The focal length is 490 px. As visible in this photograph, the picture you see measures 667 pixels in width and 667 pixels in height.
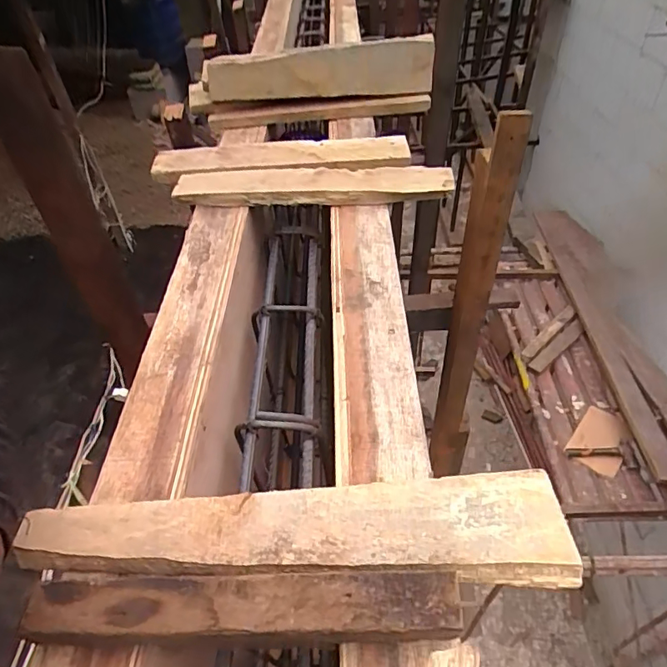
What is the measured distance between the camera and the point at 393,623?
0.259 meters

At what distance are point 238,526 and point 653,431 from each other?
196.7 cm

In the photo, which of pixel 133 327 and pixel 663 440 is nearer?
pixel 133 327

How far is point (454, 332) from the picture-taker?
1030mm

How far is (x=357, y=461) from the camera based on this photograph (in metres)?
0.364

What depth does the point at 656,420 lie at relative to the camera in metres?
1.856

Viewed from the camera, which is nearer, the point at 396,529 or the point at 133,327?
the point at 396,529

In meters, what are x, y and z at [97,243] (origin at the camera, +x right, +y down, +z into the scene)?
(-0.395, -0.152, 0.830)

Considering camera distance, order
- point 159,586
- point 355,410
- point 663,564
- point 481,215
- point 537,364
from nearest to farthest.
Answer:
1. point 159,586
2. point 355,410
3. point 481,215
4. point 663,564
5. point 537,364

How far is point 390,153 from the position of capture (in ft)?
2.139

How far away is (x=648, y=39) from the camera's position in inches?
81.21

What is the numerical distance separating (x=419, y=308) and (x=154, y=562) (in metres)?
0.824

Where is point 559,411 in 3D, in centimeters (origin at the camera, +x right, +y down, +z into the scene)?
(95.3, 32.8, 208.3)

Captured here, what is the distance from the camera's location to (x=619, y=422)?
6.399 feet

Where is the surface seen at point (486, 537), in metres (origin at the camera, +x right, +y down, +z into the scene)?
(0.093, 0.125, 0.302)

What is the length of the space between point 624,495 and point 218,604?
195.9 centimetres

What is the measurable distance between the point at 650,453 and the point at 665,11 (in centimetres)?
181.5

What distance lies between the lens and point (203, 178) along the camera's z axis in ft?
2.077

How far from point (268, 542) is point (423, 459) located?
12.6 centimetres

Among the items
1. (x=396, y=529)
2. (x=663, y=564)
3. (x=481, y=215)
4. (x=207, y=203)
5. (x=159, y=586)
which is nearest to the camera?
(x=159, y=586)

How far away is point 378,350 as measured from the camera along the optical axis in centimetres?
43.8

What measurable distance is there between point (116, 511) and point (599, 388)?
7.464 ft

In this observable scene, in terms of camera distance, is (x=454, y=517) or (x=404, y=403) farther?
(x=404, y=403)
